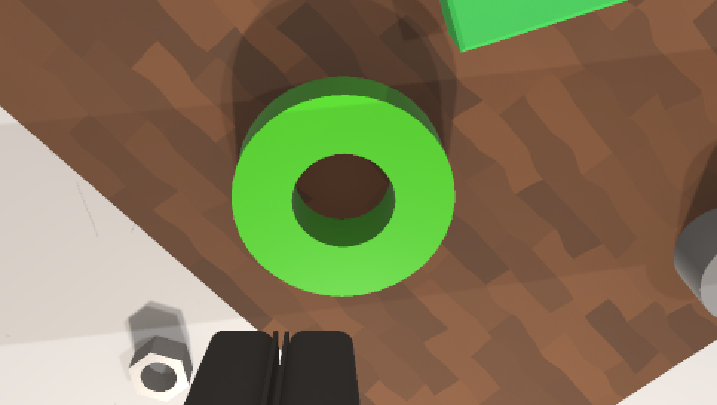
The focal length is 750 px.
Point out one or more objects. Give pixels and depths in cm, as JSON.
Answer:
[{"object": "nut", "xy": [159, 380], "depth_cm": 27.8}]

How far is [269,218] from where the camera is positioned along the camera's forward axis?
0.763ft

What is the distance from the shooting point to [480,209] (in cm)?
25.6

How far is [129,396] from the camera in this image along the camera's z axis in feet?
0.939

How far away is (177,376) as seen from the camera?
270mm

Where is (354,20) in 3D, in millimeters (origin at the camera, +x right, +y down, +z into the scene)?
(-1, -56, 225)

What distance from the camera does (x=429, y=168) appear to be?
227 millimetres

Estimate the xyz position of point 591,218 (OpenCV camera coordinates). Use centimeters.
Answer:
(8.1, 0.5, 25.9)

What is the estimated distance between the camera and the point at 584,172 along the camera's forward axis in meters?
0.251

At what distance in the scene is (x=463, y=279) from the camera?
0.268m

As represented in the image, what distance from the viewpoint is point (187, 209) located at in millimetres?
251
